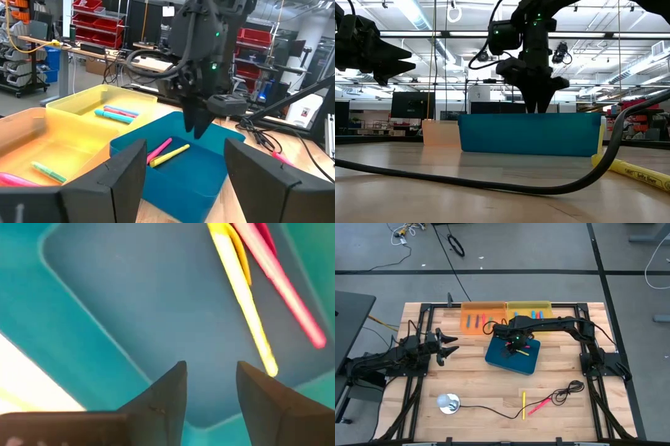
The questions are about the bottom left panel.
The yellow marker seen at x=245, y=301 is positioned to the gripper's right.
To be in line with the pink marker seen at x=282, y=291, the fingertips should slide 56 mm to the right.
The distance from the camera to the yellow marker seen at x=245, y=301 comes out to 155 mm.
